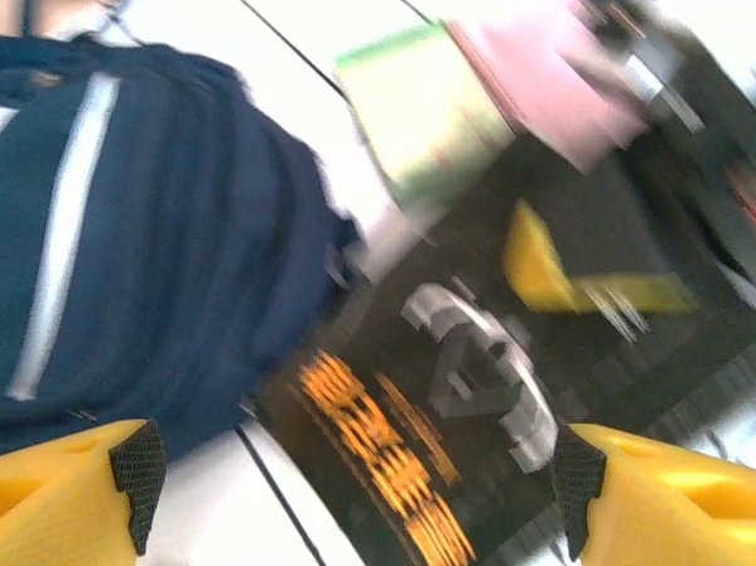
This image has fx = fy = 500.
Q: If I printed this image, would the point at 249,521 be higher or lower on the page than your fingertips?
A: lower
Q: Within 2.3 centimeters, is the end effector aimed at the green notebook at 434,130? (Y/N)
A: N
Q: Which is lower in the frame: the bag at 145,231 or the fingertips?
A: the fingertips
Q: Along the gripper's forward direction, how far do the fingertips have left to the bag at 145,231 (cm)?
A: 18.3
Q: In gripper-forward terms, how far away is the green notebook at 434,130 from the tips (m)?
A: 0.281
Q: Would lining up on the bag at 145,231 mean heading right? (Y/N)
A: N
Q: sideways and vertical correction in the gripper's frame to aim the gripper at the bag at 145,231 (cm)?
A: left by 11.4; down by 3.1
